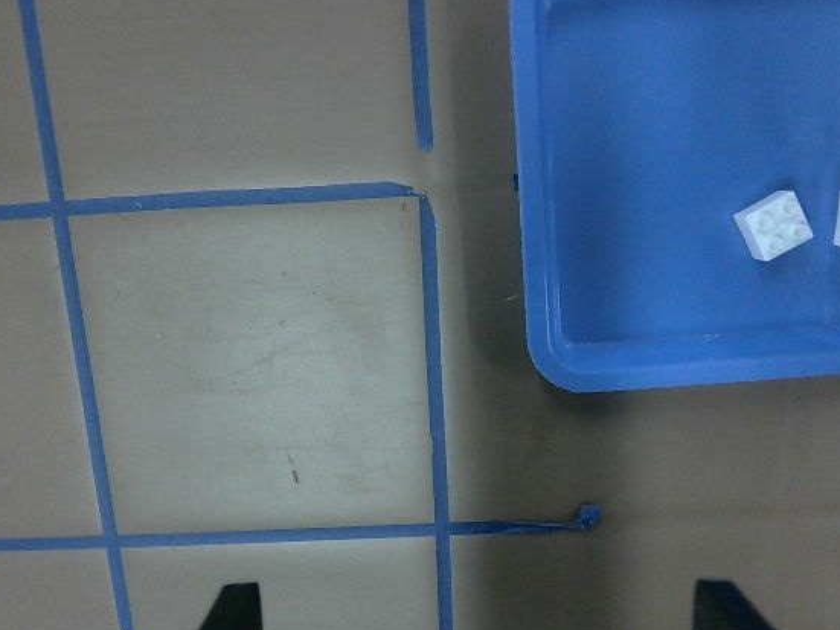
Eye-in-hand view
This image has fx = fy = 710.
The horizontal and vertical correction to target the block at pixel (773, 225) is 0.197 m right and 0.094 m up.
The fingertips would come level with the block at pixel (773, 225) after a forward move of 0.285 m.
